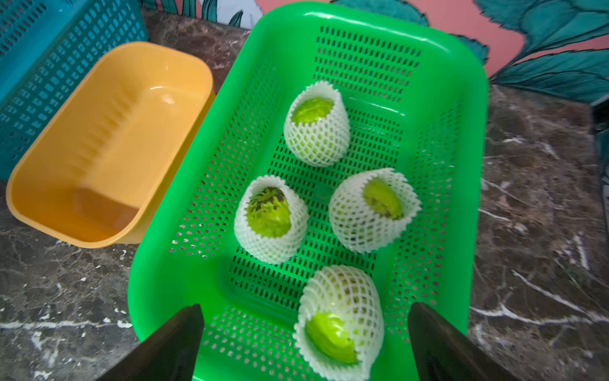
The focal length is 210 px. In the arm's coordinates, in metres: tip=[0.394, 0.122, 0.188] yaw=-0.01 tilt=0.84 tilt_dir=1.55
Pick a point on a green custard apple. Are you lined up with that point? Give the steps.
Green custard apple: at (267, 212)
Spot straight below the gripper: (302, 302)
Offset right in the picture ~ -0.034 m
Offset up in the picture ~ 0.073 m
Picture right, in the arm's axes = (cos(yaw), sin(yaw)) = (cos(-0.01), sin(-0.01)) = (1.000, -0.010)
Picture up, in the arm's axes = (-sin(yaw), cos(yaw)) = (0.010, 1.000)
Move = offset right * picture right + offset up * picture up = -0.034 * (1.000, -0.010) + 0.073 * (0.010, 1.000) = (-0.033, 0.073) m
New position = tip + move = (0.394, 0.122) + (-0.033, 0.073) = (0.361, 0.195) m
Distance to move = sqrt((-0.033)**2 + 0.073**2) = 0.080 m
Lined up (within 0.02 m)? 0.080 >= 0.02, so no
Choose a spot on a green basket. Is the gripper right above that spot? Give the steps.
Green basket: at (409, 78)
Spot straight below the gripper: (302, 302)
Offset right in the picture ~ 0.141 m
Offset up in the picture ~ 0.251 m
Picture right, in the arm's axes = (cos(yaw), sin(yaw)) = (cos(-0.01), sin(-0.01)) = (1.000, -0.010)
Picture up, in the arm's axes = (-sin(yaw), cos(yaw)) = (0.010, 1.000)
Move = offset right * picture right + offset up * picture up = 0.141 * (1.000, -0.010) + 0.251 * (0.010, 1.000) = (0.144, 0.250) m
New position = tip + move = (0.394, 0.122) + (0.144, 0.250) = (0.538, 0.372) m
Distance to move = sqrt(0.144**2 + 0.250**2) = 0.289 m
Lined up (within 0.02 m)? 0.289 >= 0.02, so no
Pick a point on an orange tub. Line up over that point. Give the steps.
Orange tub: at (92, 177)
Spot straight below the gripper: (302, 302)
Offset right in the picture ~ -0.293 m
Offset up in the picture ~ 0.142 m
Picture right, in the arm's axes = (cos(yaw), sin(yaw)) = (cos(-0.01), sin(-0.01)) = (1.000, -0.010)
Picture up, in the arm's axes = (-sin(yaw), cos(yaw)) = (0.010, 1.000)
Move = offset right * picture right + offset up * picture up = -0.293 * (1.000, -0.010) + 0.142 * (0.010, 1.000) = (-0.292, 0.145) m
New position = tip + move = (0.394, 0.122) + (-0.292, 0.145) = (0.102, 0.267) m
Distance to move = sqrt((-0.292)**2 + 0.145**2) = 0.326 m
Already lined up (within 0.02 m)? 0.326 >= 0.02, so no
